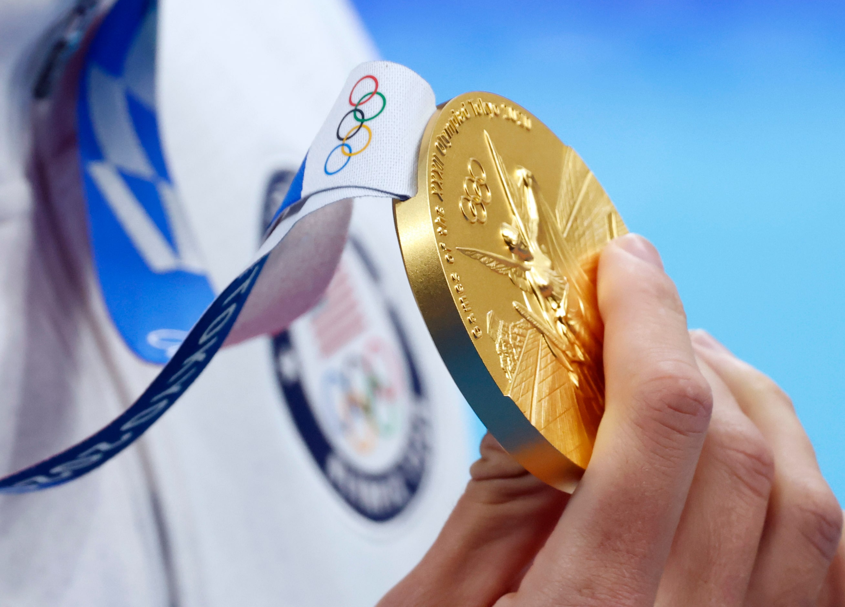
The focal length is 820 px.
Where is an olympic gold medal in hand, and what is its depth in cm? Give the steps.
Position in the image: (512, 275)
Opposite edges: (472, 93), (563, 489)
Span in the image = √((563 − 472)² + (489 − 93)²) = 406 px
Actual span ≈ 8.4 cm
Depth = focal length × actual span ÷ span in the image = 820 × 8.4 ÷ 406 = 17.0 cm
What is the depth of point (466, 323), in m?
0.15
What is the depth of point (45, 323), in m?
0.25
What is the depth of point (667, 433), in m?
0.16
